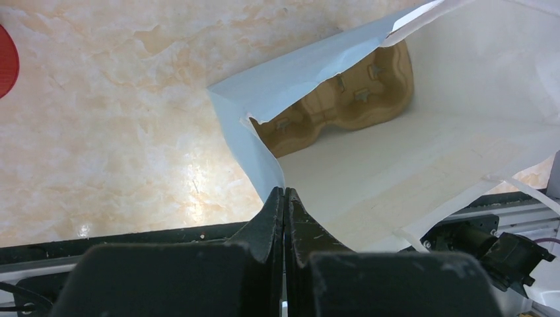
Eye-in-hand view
Pixel (x=205, y=217) is farther from the camera than pixel (x=306, y=224) by 308 millimeters.
Comparing how far pixel (x=389, y=113) and pixel (x=471, y=249) are from the camera, the nearer is pixel (x=389, y=113).
Along the camera's viewing axis, pixel (x=224, y=135) is 376 millimeters out.
Looking through the camera, pixel (x=40, y=232) is about 342 millimeters away.
